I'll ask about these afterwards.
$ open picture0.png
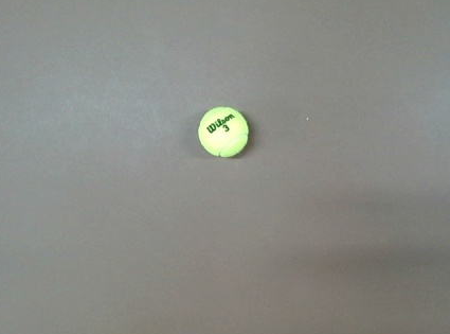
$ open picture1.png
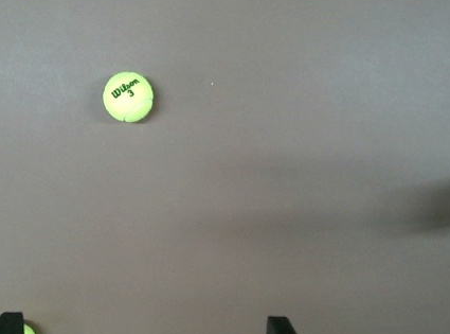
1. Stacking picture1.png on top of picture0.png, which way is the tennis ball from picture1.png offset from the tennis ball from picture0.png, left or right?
left
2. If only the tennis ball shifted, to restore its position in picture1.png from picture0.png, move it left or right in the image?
left
